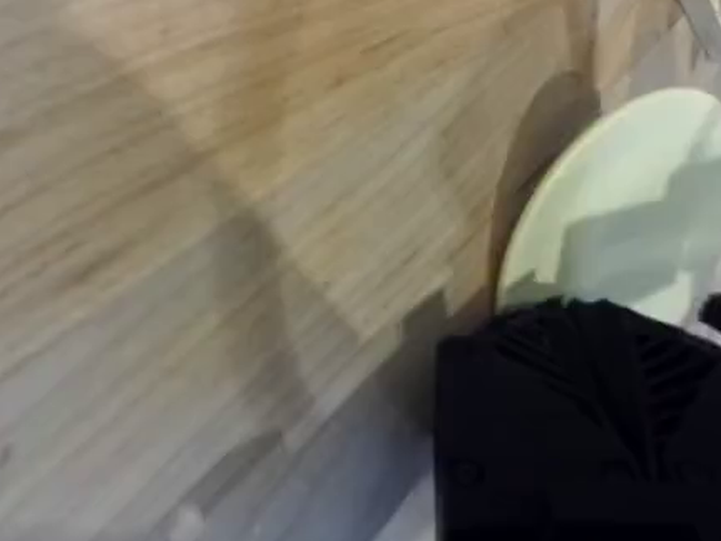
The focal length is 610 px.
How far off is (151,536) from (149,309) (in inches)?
1.54

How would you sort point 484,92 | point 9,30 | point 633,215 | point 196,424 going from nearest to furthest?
1. point 9,30
2. point 196,424
3. point 484,92
4. point 633,215

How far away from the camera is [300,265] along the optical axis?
0.12 m

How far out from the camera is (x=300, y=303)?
0.404ft

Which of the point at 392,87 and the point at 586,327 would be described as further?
the point at 586,327

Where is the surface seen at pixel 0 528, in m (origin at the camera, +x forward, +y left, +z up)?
(0.087, 0.048, -0.035)

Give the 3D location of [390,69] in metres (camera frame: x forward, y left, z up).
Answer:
(0.132, -0.007, 0.044)

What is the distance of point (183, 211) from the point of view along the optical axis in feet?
0.33

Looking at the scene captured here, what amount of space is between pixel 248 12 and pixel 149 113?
25 millimetres

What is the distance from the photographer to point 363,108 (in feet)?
0.42

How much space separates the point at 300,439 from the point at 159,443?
0.03 metres

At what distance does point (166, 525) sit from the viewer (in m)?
0.11

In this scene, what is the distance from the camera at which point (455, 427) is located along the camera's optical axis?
13.6 cm

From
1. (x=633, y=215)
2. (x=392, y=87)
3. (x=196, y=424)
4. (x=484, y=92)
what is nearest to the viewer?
(x=196, y=424)

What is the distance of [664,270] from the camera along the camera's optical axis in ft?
0.68

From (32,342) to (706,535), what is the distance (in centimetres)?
10.6

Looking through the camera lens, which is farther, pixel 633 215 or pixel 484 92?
pixel 633 215

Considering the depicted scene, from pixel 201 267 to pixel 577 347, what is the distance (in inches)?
4.18

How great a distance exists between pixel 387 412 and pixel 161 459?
2.48 inches

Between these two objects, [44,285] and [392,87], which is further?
[392,87]

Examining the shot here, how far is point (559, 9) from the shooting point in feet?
0.62

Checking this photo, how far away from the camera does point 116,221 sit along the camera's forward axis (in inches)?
3.62

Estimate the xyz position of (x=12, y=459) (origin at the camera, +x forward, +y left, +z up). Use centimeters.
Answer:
(8.7, 4.6, -2.5)
